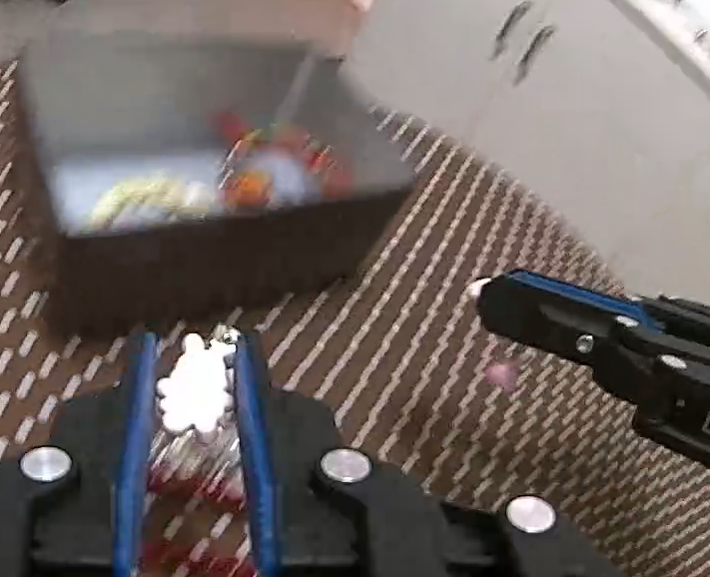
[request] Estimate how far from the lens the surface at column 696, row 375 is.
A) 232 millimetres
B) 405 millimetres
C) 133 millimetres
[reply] C)
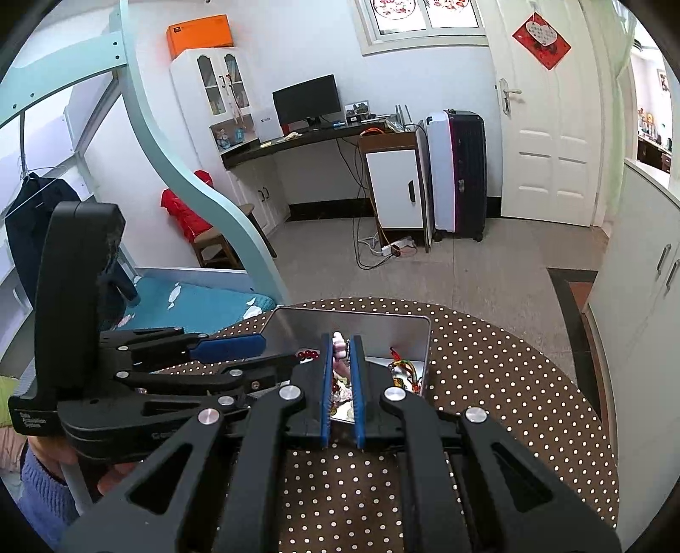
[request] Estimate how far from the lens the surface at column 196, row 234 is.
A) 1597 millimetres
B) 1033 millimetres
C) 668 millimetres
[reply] A)
